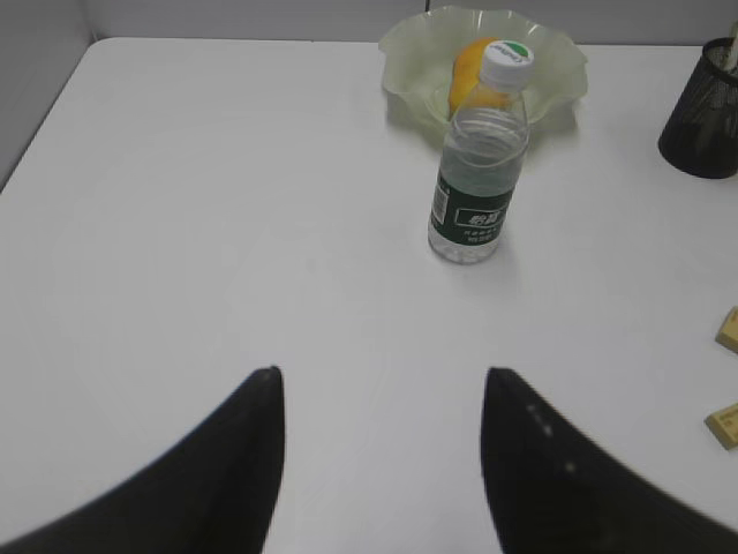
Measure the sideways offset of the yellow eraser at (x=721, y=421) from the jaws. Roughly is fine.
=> 22cm right.
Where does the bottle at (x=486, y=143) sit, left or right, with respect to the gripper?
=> Right.
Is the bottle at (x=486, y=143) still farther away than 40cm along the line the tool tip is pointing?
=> No.
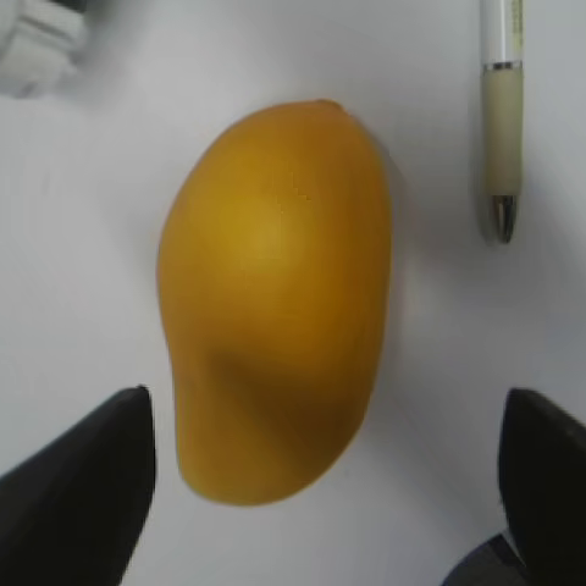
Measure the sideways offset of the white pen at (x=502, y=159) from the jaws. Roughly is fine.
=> 6cm right.
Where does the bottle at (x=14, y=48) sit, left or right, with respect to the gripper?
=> Left.
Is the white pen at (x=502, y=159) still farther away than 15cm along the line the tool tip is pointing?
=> No.
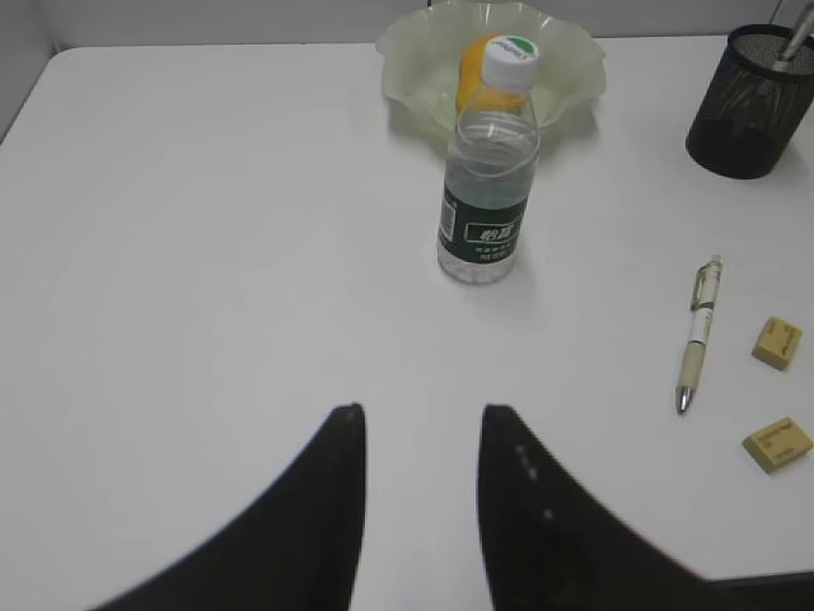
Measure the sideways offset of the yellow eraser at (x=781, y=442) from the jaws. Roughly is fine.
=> 21cm right.
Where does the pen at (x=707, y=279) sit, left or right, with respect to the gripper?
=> Right.
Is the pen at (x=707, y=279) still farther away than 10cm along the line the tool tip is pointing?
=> Yes.
